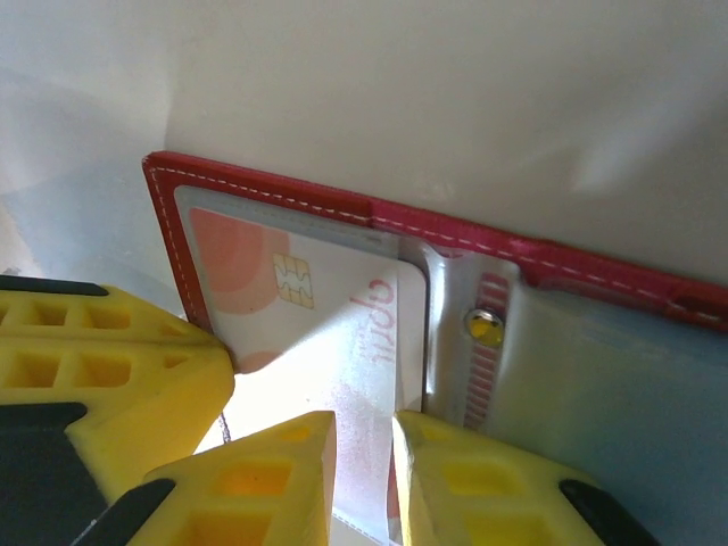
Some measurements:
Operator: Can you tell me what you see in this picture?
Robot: I see an open red card holder with clear plastic pockets, one of them holding a white and coral bank card, on a pale surface with my yellow gripper fingers in front.
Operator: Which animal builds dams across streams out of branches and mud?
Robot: The beaver
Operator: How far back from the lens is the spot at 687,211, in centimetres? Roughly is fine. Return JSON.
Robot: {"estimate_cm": 5}
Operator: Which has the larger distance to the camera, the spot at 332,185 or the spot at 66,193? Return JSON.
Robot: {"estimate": "spot at 66,193"}
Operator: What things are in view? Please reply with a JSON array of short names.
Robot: ["red card holder", "bank card", "clear plastic pockets", "metal snap", "yellow gripper fingers", "pale surface"]
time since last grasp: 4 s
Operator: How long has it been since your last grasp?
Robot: 4 seconds
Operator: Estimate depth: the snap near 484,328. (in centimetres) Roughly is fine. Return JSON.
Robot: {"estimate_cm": 7}
